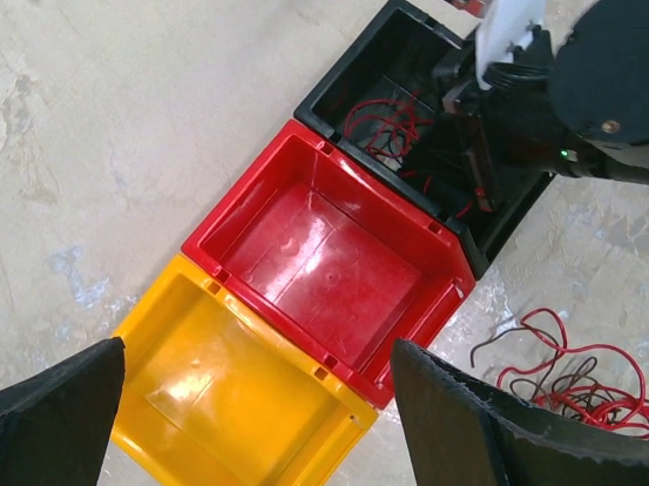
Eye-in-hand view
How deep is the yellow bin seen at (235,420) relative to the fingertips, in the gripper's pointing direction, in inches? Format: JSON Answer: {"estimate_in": 2.9}
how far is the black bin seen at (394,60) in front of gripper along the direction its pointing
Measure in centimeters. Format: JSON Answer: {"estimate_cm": 28.7}
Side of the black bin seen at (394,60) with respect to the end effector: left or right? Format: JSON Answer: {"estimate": "right"}
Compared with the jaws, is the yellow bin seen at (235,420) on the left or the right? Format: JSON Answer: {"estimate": "left"}
